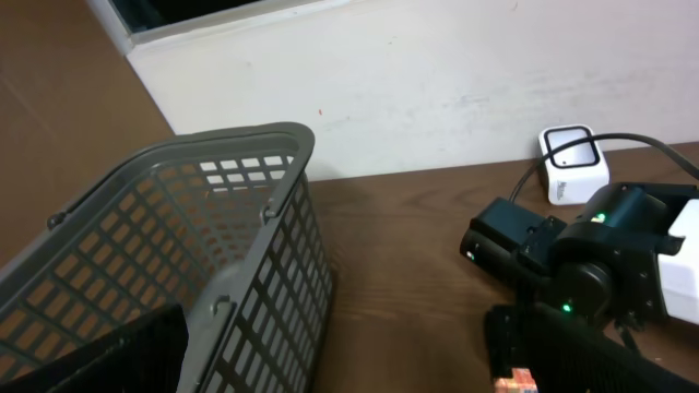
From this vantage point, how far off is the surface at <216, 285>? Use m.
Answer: 0.613
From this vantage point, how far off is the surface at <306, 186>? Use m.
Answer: 0.429
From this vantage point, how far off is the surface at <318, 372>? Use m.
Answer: 0.485
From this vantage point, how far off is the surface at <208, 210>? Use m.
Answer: 0.563
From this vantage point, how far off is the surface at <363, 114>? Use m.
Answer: 0.702
